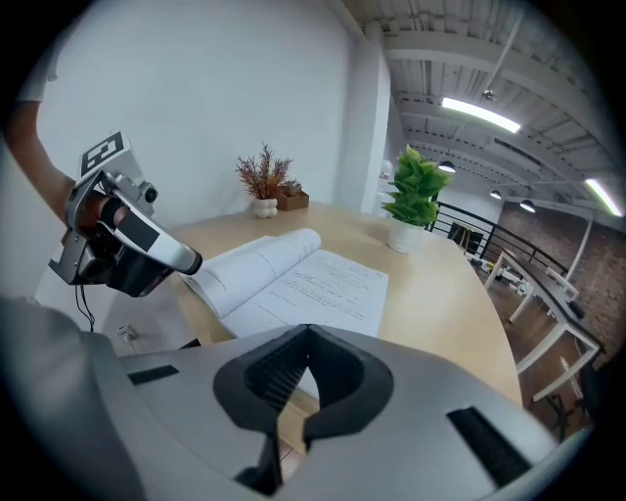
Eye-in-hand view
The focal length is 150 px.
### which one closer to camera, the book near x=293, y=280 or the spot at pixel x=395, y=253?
The book near x=293, y=280

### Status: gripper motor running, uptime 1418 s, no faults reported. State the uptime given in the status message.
1418 s

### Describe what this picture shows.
A gripper's view of a wooden table with an open book and potted plants on it, while a person at the left holds another gripper device in a room with white walls and a high ceiling.

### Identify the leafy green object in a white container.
It is a potted plant.

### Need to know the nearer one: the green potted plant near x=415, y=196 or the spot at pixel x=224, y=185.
The green potted plant near x=415, y=196

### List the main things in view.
Open book, green potted plant, dried reddish plant, small brown box, table, gripper devices, person's arm, ceiling lights, railing

